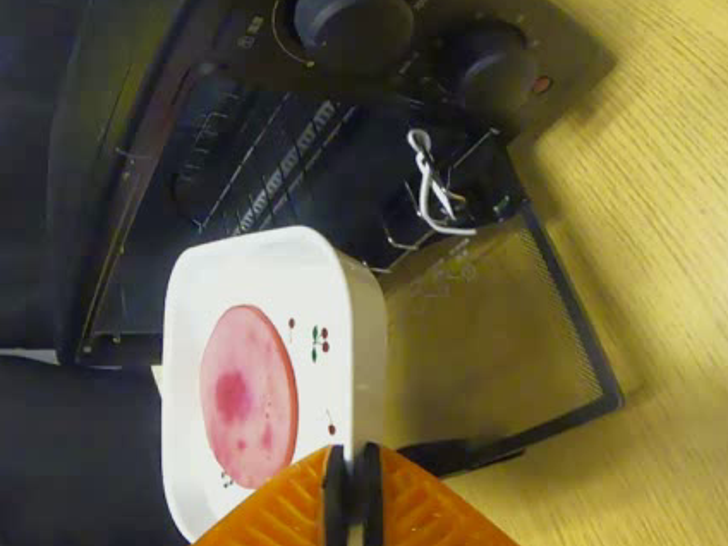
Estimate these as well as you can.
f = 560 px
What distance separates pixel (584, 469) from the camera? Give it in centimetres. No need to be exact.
24
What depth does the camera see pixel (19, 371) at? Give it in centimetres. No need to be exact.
82
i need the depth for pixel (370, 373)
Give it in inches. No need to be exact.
6
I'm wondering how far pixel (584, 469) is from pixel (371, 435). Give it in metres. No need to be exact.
0.15
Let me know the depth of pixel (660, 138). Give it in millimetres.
220
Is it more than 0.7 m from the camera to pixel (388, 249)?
no
